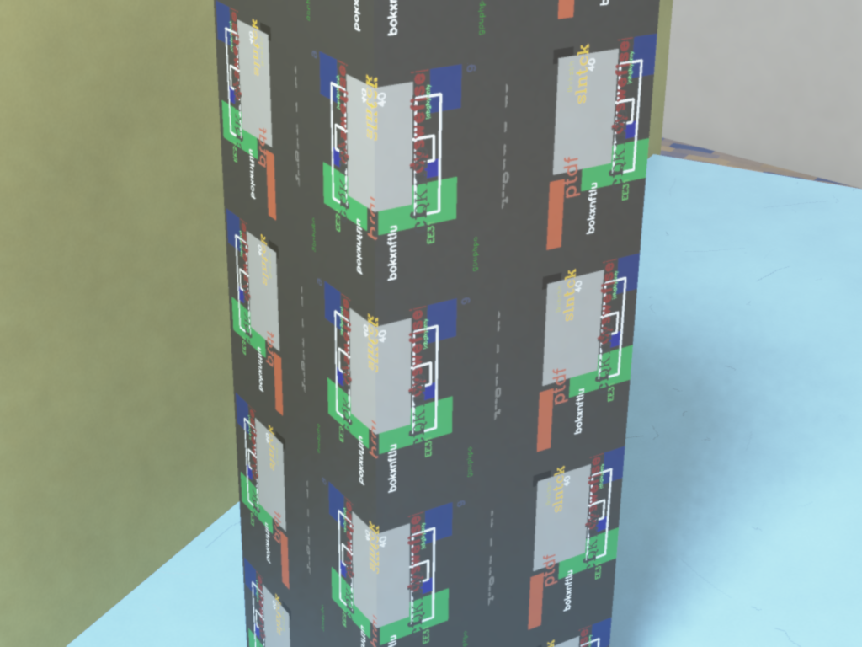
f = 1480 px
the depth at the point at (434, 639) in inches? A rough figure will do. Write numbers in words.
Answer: Fourteen inches.
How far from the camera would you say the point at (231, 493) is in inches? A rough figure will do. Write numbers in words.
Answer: Nineteen inches.
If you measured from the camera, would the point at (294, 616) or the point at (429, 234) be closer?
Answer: The point at (429, 234).
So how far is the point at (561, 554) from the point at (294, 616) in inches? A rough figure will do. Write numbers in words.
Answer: Three inches.
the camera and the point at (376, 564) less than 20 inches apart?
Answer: Yes.
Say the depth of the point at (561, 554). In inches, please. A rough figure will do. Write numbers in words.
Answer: Fourteen inches.
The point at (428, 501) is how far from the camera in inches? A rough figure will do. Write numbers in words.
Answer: Thirteen inches.
